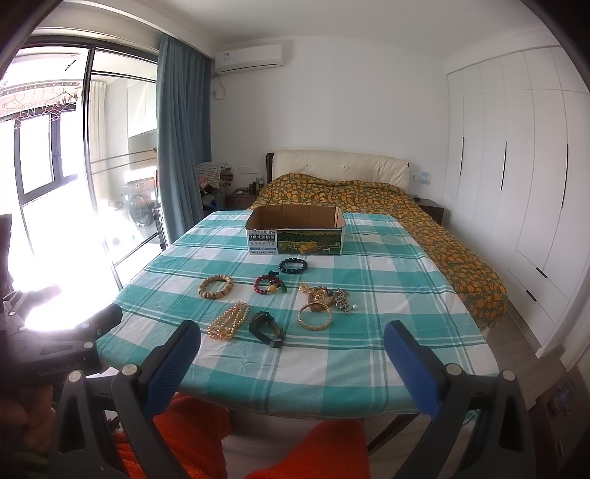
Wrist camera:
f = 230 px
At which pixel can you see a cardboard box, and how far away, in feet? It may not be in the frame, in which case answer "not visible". [295, 236], 2.1 ft
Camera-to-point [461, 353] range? About 1.0 ft.
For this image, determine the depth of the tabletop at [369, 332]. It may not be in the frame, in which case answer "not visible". It's 1.3 ft away.
